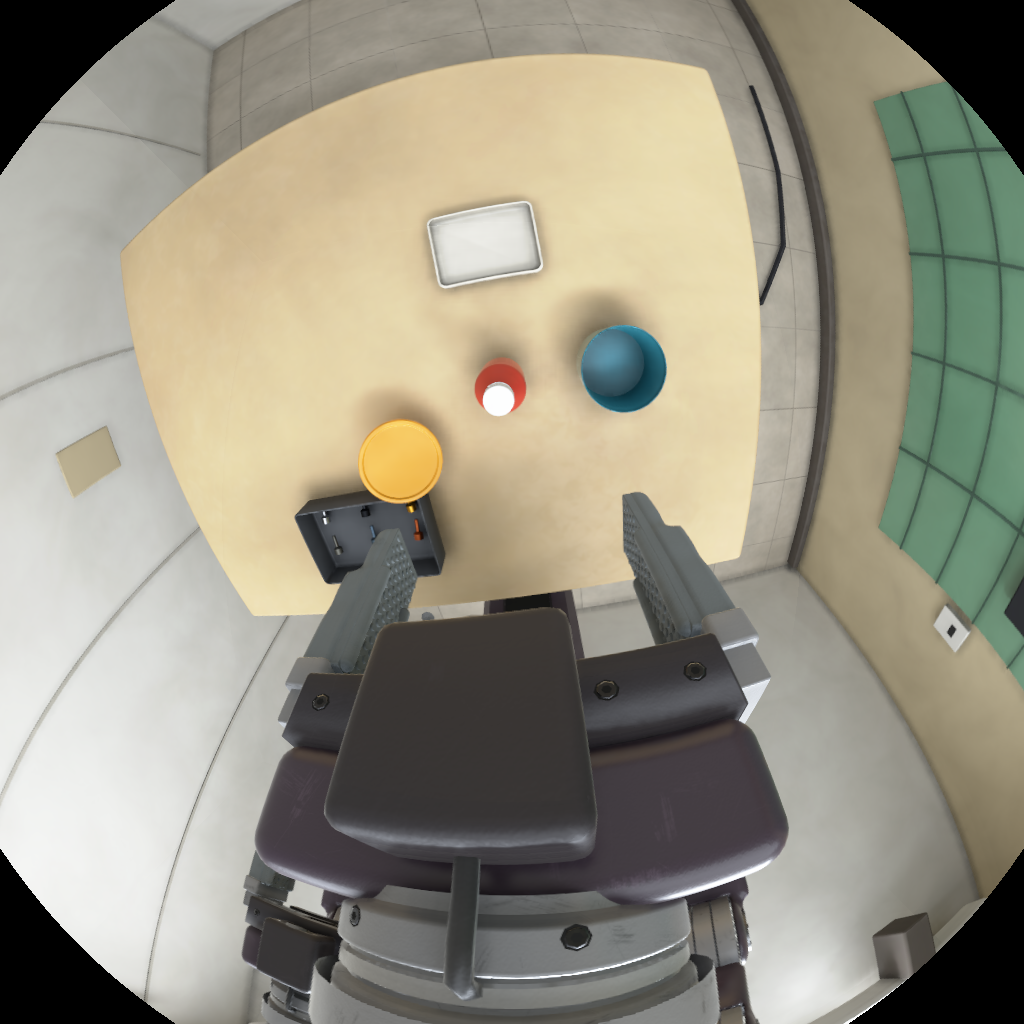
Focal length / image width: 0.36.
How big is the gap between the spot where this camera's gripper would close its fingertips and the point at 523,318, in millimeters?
335

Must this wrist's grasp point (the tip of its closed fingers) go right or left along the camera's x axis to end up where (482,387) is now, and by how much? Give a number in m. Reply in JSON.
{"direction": "left", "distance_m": 0.029}

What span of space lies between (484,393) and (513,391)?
3.8 centimetres

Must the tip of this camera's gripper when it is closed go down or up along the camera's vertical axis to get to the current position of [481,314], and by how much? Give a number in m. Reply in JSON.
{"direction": "up", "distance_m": 0.243}

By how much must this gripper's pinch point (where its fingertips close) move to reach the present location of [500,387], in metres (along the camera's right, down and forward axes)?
(-0.011, -0.120, 0.151)

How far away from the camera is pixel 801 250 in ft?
2.948

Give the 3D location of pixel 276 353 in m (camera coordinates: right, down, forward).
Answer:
(-0.320, -0.216, 0.399)

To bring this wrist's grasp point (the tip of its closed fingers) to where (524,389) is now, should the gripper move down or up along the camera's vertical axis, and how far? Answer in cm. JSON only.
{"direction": "up", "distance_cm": 13.5}

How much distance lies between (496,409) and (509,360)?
111mm

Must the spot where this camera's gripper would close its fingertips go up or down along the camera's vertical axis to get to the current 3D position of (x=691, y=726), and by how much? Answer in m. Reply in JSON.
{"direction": "down", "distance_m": 0.027}

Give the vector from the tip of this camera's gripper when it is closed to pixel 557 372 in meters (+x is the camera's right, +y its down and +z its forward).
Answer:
(0.055, -0.181, 0.268)

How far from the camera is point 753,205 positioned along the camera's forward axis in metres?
0.840

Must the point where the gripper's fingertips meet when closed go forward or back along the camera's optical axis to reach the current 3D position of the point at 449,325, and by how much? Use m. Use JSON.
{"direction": "forward", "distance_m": 0.238}

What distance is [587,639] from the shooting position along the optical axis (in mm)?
1583

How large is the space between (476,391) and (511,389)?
0.051m

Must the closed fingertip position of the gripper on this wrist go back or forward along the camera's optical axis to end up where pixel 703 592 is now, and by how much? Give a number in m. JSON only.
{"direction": "back", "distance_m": 0.068}

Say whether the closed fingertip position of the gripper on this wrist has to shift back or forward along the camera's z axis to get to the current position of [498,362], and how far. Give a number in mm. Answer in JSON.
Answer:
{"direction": "forward", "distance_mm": 204}

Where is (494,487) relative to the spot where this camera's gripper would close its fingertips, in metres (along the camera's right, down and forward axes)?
(-0.024, -0.045, 0.344)

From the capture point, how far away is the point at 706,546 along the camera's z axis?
0.553 metres

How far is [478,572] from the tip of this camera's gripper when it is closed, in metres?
0.428
